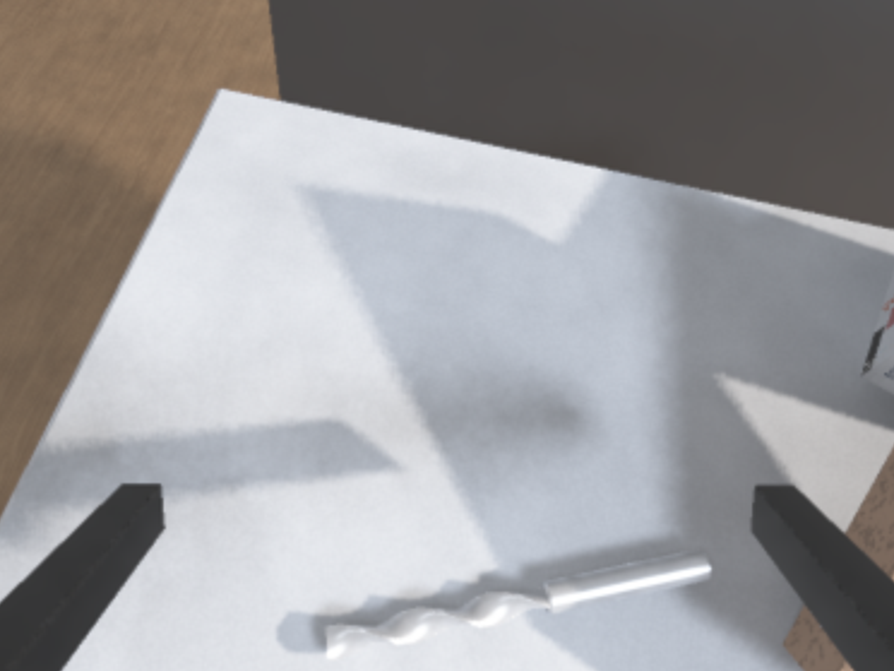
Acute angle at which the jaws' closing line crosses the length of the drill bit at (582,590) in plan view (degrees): 12 degrees
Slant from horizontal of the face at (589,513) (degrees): 0 degrees
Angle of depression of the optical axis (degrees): 62 degrees
